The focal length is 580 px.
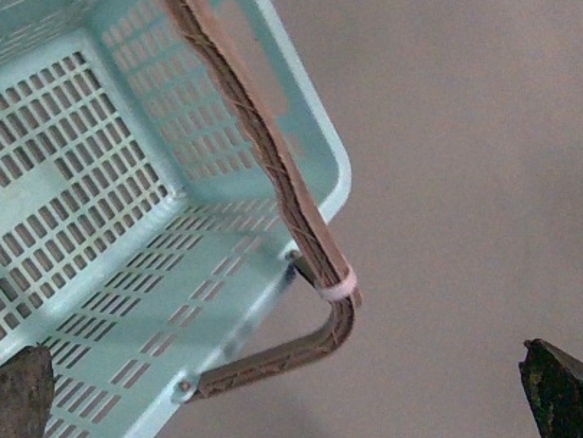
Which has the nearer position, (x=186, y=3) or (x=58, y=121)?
(x=186, y=3)

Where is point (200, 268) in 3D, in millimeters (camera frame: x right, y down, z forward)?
(-76, 42, 475)

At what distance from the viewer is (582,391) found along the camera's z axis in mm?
90

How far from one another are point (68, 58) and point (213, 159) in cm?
16.8

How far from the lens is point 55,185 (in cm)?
50.3

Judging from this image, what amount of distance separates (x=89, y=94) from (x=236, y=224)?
19.2cm

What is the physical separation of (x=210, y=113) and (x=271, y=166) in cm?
27.9

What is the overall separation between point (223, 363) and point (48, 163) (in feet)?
0.858

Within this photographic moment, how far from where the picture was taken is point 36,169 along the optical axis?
491mm

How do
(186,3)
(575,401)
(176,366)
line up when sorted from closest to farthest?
(575,401) < (186,3) < (176,366)

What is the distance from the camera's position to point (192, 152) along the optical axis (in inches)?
22.97

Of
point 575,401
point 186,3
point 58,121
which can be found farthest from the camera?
point 58,121

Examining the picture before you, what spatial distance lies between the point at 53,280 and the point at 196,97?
0.215m

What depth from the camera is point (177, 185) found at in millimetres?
608

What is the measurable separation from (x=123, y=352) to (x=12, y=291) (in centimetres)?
13.5

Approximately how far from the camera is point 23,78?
486mm

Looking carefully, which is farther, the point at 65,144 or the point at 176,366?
the point at 65,144

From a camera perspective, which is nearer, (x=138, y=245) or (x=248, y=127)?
(x=248, y=127)

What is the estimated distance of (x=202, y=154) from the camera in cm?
58.0

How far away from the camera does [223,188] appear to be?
0.586 metres

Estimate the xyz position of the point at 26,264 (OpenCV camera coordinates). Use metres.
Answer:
(-0.232, 0.039, 0.479)

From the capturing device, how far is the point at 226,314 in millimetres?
400

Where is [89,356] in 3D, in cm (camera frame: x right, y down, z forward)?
(-15.1, 10.3, 41.4)
